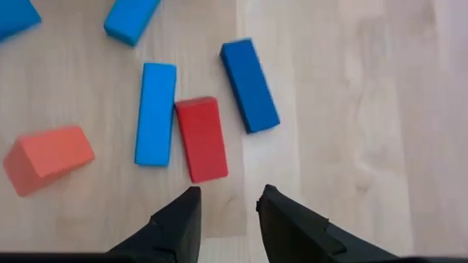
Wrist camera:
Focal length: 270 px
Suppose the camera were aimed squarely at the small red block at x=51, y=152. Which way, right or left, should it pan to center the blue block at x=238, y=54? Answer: right
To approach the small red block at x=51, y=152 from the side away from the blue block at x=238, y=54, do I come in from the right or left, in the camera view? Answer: left
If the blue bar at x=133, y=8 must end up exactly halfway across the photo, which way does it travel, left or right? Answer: right
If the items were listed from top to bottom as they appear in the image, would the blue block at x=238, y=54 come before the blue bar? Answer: no
